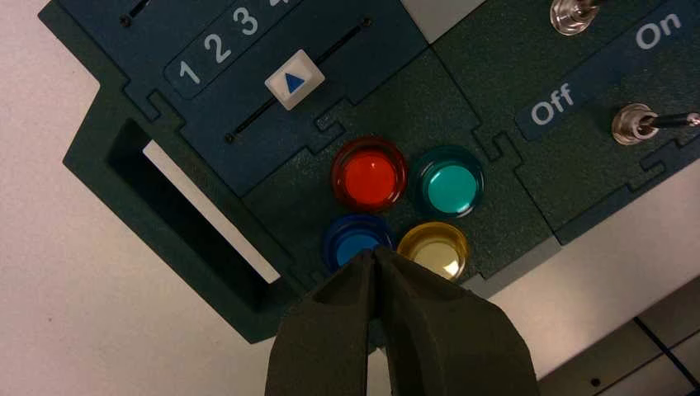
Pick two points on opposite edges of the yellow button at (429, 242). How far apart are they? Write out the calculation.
Actual size: about 2.9 cm
Endpoints: (408, 231), (467, 261)
Size in pixels = sqrt((467 - 408)^2 + (261 - 231)^2) = 66 px
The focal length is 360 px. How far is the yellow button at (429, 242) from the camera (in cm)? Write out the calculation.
Depth = focal length * actual size / size in pixels = 360 * 2.9 / 66 = 15.8 cm
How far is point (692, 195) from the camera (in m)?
0.242
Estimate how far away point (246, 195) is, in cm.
15.0
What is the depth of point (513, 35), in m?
0.134
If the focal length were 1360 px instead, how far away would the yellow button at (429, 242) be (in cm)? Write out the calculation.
Depth = focal length * actual size / size in pixels = 1360 * 2.9 / 66 = 59.8 cm
